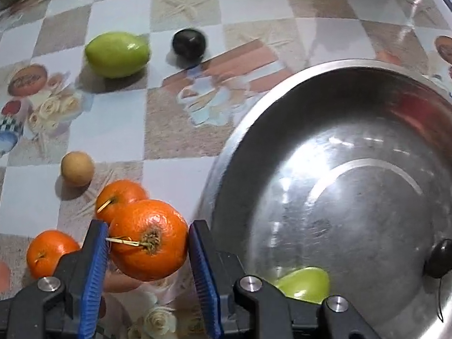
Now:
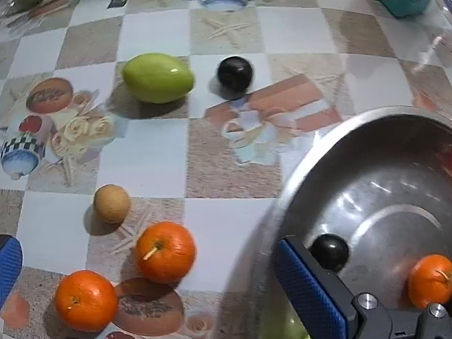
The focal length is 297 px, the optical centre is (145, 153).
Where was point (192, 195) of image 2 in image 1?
[150, 157]
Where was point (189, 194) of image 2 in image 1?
[147, 157]
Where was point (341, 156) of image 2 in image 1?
[290, 110]
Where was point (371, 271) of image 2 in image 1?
[335, 227]
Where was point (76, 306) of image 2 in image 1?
[42, 260]
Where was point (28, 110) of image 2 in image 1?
[9, 95]
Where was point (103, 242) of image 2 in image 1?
[72, 205]
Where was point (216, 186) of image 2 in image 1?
[172, 147]
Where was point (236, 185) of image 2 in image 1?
[190, 145]
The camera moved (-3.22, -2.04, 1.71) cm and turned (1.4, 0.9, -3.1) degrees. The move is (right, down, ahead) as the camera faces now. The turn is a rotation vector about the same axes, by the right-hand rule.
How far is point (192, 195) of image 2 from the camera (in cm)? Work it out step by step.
Same point in image 1: (150, 157)
Lens distortion: small
Without the rotation = (150, 157) rotated by (-1.4, -0.9, 3.1) degrees = (145, 164)
Disparity in x = 145 − 192 = -47 px
Pixels from centre = 145 − 145 = 0 px
Depth = (focal length × move right − pixels from centre × move ahead) / disparity = (297 × (-3.22) − 0 × 1.71) / (-47) = (-956.34 − 0) / (-47) = -956.34 / (-47) = 20.3 cm
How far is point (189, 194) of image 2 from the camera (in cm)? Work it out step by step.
Same point in image 1: (147, 157)
Lens distortion: small
Without the rotation = (147, 157) rotated by (-1.4, -0.9, 3.1) degrees = (142, 164)
Disparity in x = 142 − 189 = -47 px
Pixels from centre = 142 − 145 = -3 px
Depth = (focal length × move right − pixels from centre × move ahead) / disparity = (297 × (-3.22) − (-3) × 1.71) / (-47) = (-956.34 − (-5.13)) / (-47) = -951.21 / (-47) = 20.2 cm
